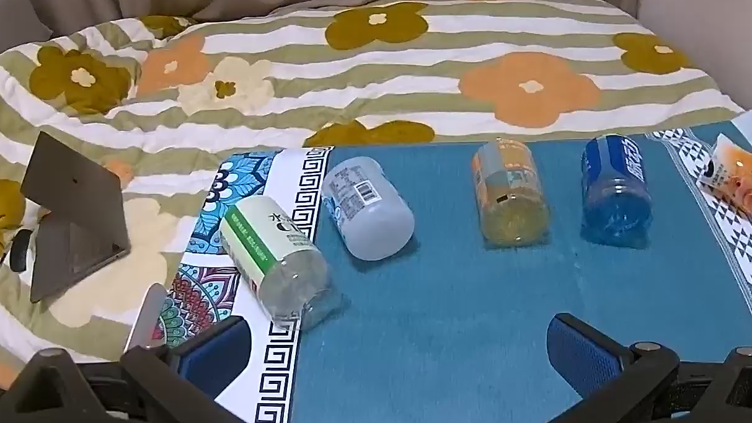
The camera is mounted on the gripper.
Which way does the laptop at (73, 213) slide in the picture if it's pulled toward the white cup at (369, 208), left or right?
=> Right.
To set a cup at the far right of the pair in the image, next to which object should it go, the laptop at (73, 213) or the white cup at (369, 208)?
=> The white cup.
For a time-of-flight sensor at the lens, would the white cup at (369, 208) or the laptop at (73, 213) return its echo later? Answer the laptop at (73, 213) or the white cup at (369, 208).
=> The laptop.
